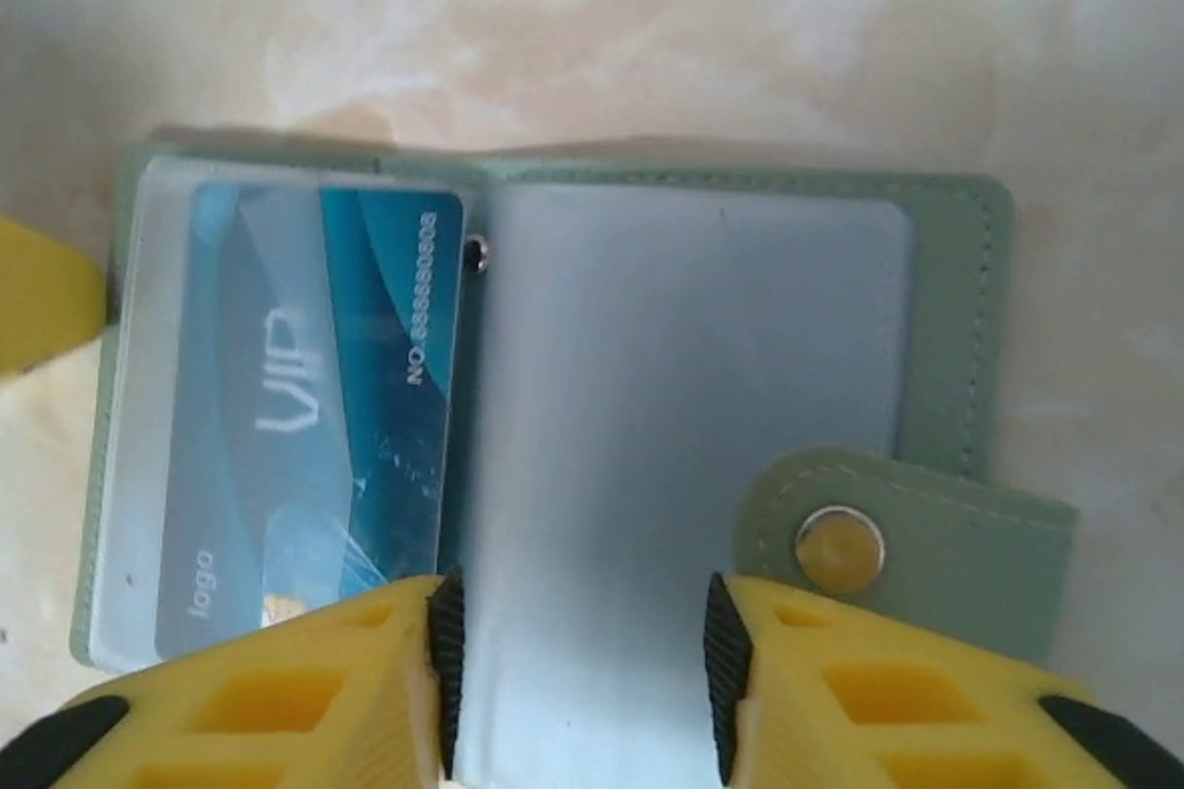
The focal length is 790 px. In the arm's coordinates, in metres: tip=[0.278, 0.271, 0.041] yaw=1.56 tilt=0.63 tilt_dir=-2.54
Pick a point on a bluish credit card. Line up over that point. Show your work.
Bluish credit card: at (309, 427)
Going straight down, the gripper lands at: (643, 567)
Gap right in the image ≈ -0.055 m
Gap up in the image ≈ 0.019 m
Image right, in the arm's axes = (cos(yaw), sin(yaw)) = (cos(1.56), sin(1.56)) = (0.011, 1.000)
Image up, in the arm's axes = (-sin(yaw), cos(yaw)) = (-1.000, 0.011)
Move = gap right × image right + gap up × image up = -0.055 × (0.011, 1.000) + 0.019 × (-1.000, 0.011) = (-0.020, -0.055) m
New position = tip + move = (0.278, 0.271) + (-0.020, -0.055) = (0.258, 0.216) m
Distance to move = √((-0.020)² + (-0.055)²) = 0.059 m
Lined up already (within 0.02 m)? 0.059 ≥ 0.02, so no
